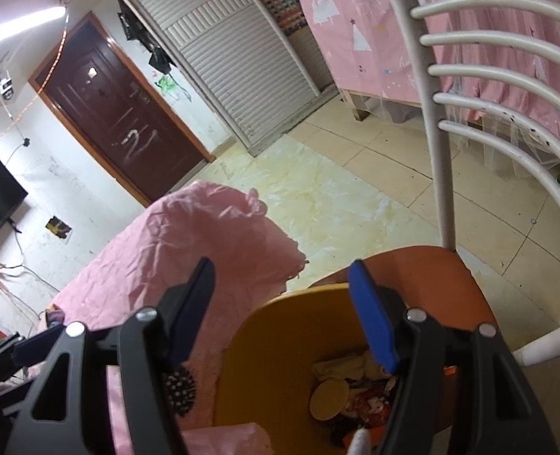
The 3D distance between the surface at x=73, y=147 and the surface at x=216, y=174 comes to 1.53 metres.
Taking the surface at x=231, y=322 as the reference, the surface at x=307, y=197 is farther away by 1.08 metres.
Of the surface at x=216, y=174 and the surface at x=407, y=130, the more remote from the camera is the surface at x=216, y=174.
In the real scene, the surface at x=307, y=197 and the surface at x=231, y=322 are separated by 1.14 metres, point to point.
